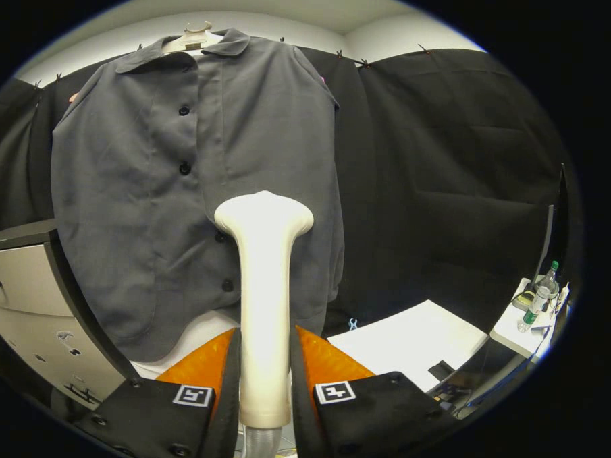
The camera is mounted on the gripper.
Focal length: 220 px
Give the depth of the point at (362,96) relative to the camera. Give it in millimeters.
1107 mm.
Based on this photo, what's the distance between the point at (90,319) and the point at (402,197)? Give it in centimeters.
133.5 cm.
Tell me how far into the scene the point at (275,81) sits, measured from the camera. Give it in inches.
10.9 in.
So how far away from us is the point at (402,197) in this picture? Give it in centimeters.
112.4 cm.
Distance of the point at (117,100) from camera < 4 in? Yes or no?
No.
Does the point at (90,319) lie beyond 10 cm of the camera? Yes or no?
Yes.
